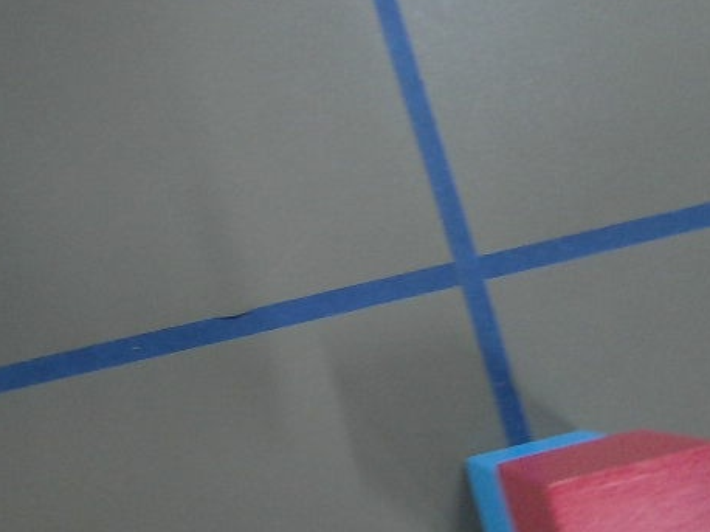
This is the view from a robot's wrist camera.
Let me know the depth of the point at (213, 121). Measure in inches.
11.7in.
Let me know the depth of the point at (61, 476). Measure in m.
0.274m.
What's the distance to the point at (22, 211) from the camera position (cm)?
28.7cm.
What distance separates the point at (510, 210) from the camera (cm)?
29.9cm.
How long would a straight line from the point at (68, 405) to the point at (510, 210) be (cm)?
19.3cm.
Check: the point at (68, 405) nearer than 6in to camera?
No.
